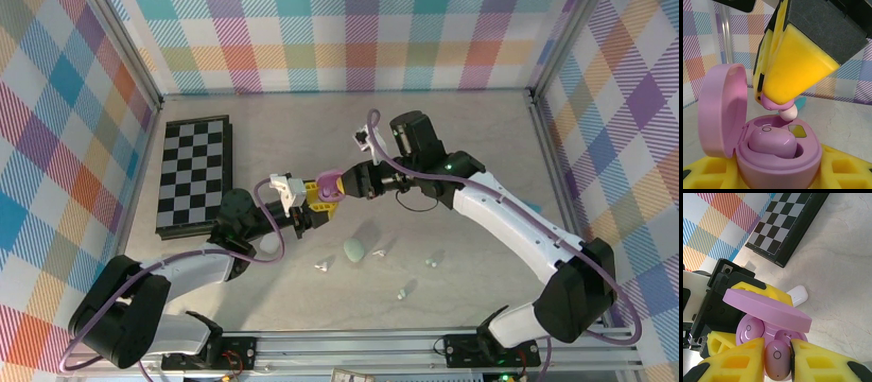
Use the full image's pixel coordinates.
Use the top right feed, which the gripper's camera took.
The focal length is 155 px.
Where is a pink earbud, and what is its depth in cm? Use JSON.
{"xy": [779, 108], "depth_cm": 9.2}
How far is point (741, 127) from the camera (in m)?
0.09
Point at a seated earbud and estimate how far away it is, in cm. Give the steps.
Position in the image: (772, 142)
Opposite edges: (749, 135), (796, 146)
Size in pixels = √((796 - 749)² + (146 - 135)²) = 48 px
Actual size ≈ 2.0 cm
Distance = focal length · actual size / size in pixels = 155 · 2.0 / 48 = 6.5 cm
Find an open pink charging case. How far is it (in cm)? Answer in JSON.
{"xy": [777, 168], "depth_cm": 5.4}
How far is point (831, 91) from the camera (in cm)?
72.8
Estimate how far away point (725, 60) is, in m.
0.83
